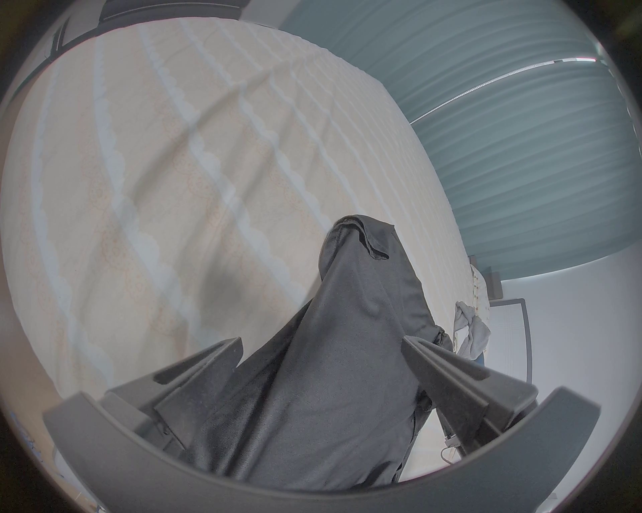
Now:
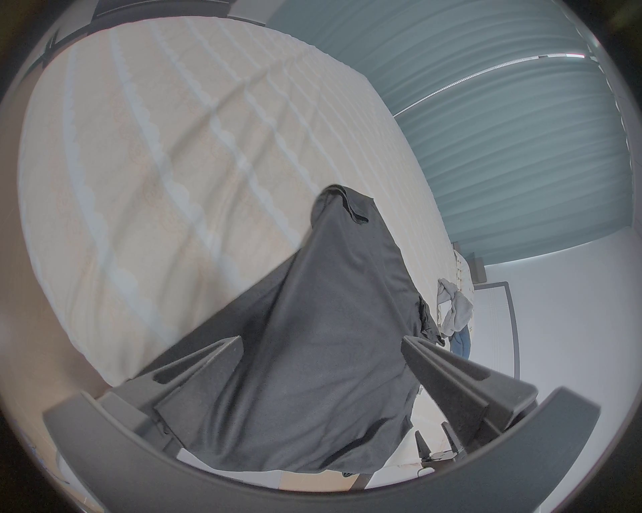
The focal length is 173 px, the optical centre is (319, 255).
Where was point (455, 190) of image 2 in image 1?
[473, 202]
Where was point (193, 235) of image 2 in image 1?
[166, 306]
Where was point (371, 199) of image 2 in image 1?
[392, 227]
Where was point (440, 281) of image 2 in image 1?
[458, 304]
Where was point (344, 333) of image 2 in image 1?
[353, 393]
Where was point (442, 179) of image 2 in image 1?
[459, 190]
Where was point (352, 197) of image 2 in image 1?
[371, 229]
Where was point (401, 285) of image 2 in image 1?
[419, 323]
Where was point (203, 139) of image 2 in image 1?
[179, 167]
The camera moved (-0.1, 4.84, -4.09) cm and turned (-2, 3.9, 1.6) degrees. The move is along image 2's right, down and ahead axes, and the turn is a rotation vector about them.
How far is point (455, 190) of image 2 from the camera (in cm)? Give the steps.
Same point in image 1: (473, 202)
Lens distortion: too large to triangulate
Depth ≈ 119.4 cm
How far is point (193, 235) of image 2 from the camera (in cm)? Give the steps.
Same point in image 1: (166, 306)
Lens distortion: too large to triangulate
Depth ≈ 12.1 cm
